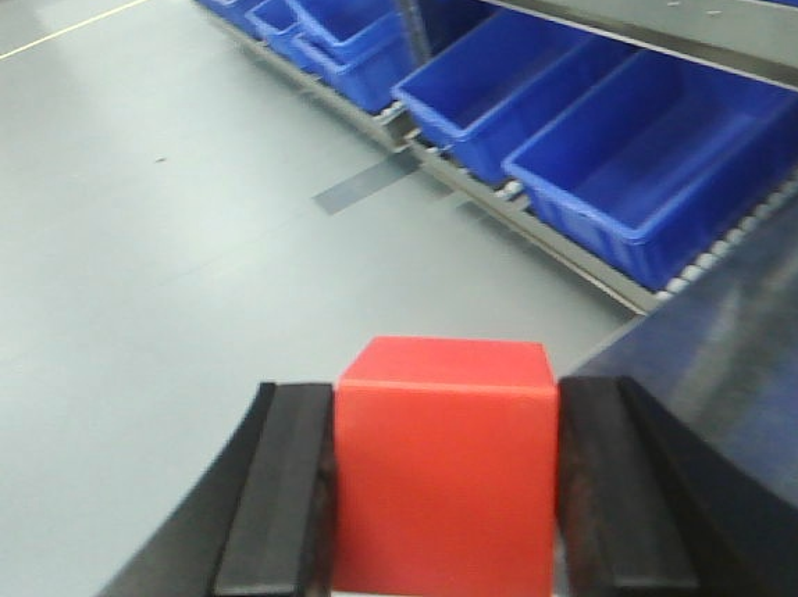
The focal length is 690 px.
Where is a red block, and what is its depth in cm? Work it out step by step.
Position in the image: (446, 422)
Edge pixels: (337, 466), (554, 468)
Size in the image = sqrt((554 - 337)**2 + (468 - 466)**2) = 217 px
True size ~ 3.2 cm
Depth = focal length * true size / size in the image = 690 * 3.2 / 217 = 10.2 cm
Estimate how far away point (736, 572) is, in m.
0.07
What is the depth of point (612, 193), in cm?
143.0
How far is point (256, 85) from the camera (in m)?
2.69
